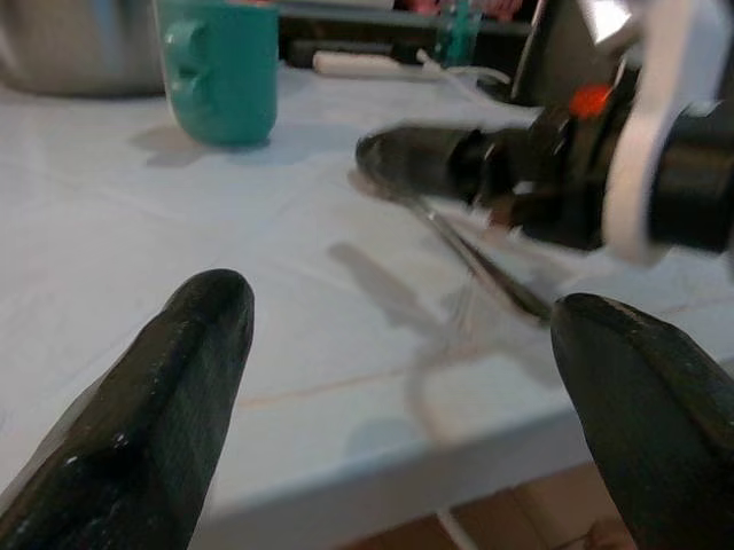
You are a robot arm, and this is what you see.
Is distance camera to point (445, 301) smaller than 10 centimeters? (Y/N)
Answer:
N
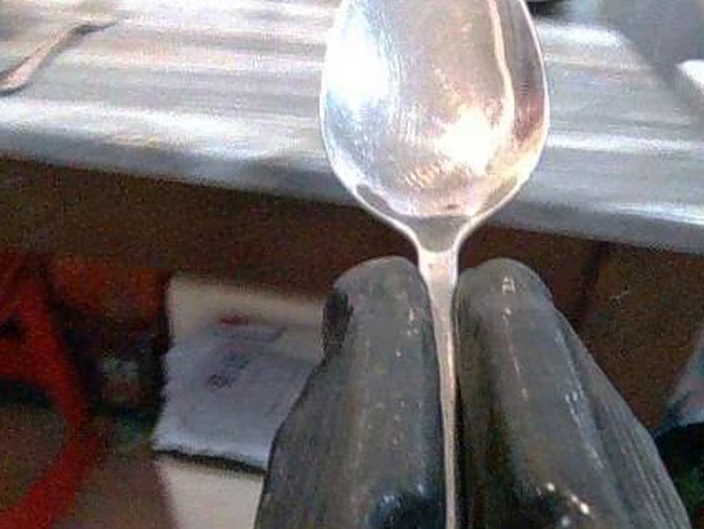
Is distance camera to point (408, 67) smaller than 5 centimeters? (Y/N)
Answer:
N
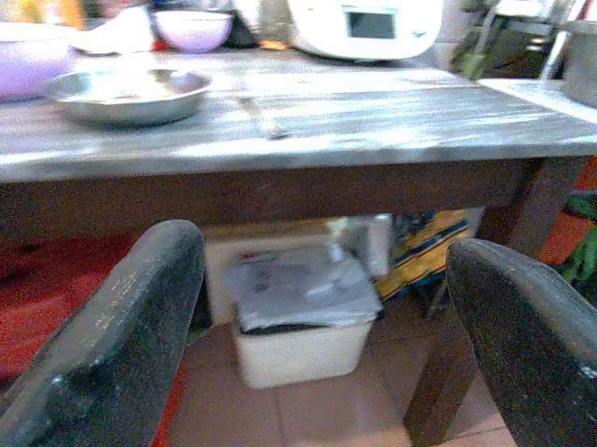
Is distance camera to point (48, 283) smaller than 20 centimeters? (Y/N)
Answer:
N
